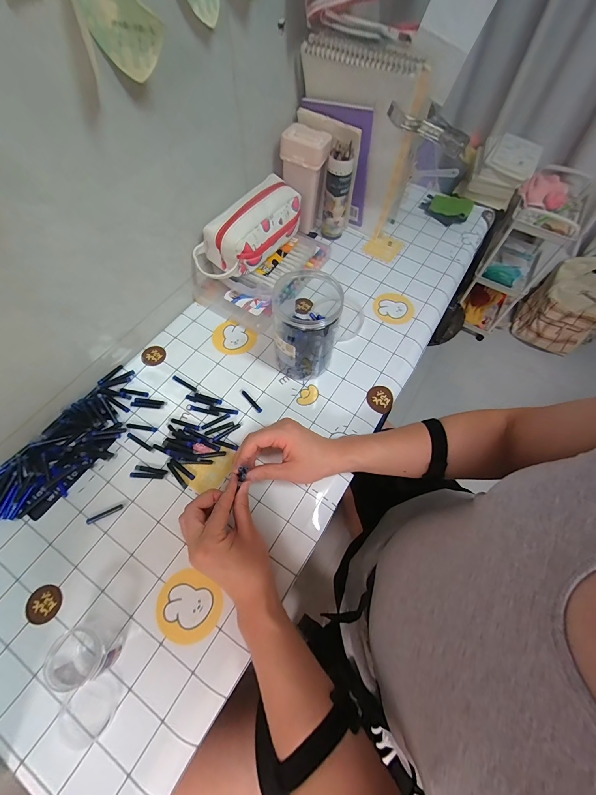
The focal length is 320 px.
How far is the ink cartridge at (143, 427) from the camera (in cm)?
48.5
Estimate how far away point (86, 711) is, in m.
0.334
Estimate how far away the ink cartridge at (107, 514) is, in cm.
42.9
